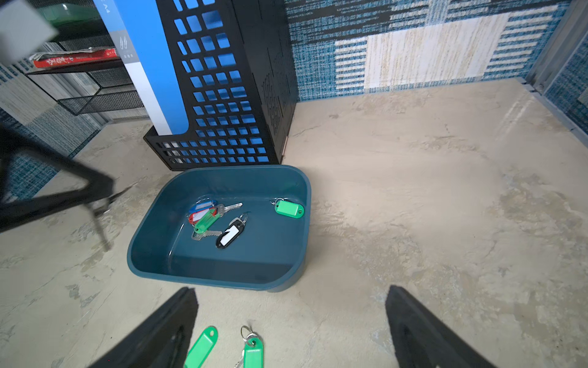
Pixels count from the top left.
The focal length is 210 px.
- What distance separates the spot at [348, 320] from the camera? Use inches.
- That's 9.5 inches.
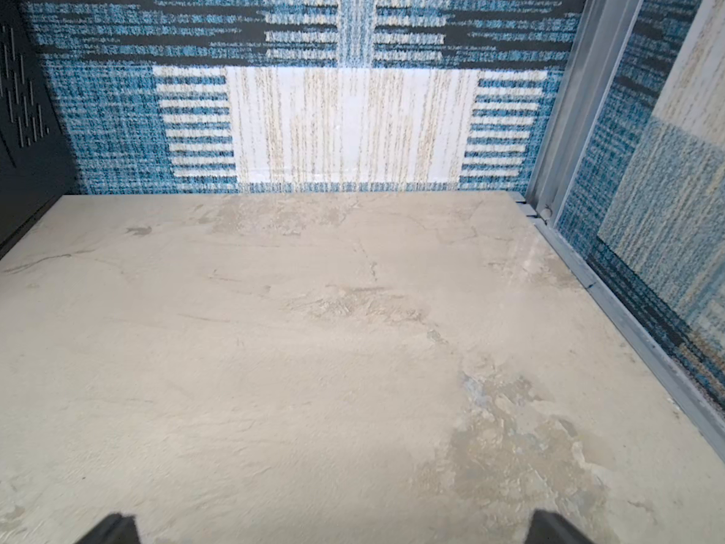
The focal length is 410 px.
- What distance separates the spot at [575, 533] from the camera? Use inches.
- That's 3.3 inches.
